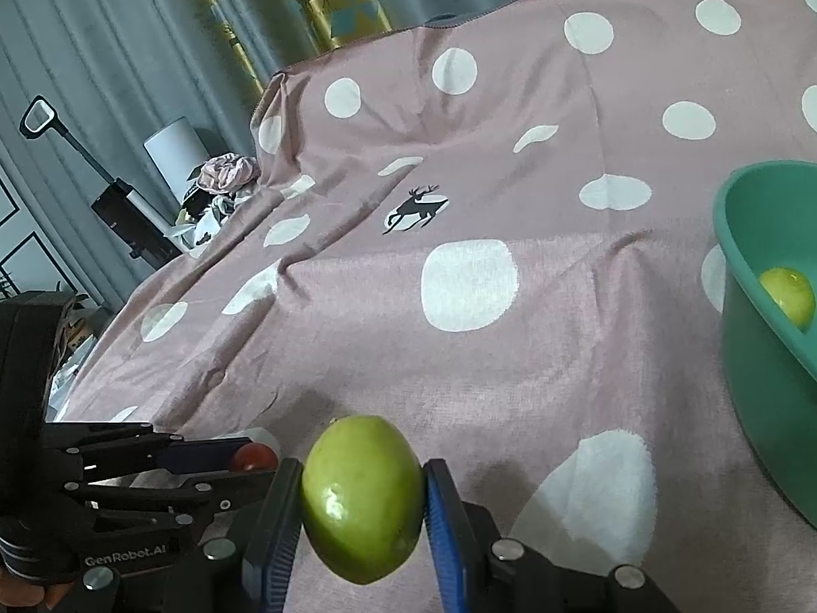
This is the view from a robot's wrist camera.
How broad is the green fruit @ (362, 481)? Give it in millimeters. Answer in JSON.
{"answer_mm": 32}
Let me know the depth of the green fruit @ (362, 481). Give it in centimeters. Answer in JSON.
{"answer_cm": 10.0}
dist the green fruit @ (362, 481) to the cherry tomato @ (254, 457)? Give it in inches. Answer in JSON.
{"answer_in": 4.9}
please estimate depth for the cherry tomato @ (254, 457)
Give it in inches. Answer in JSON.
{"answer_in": 8.2}
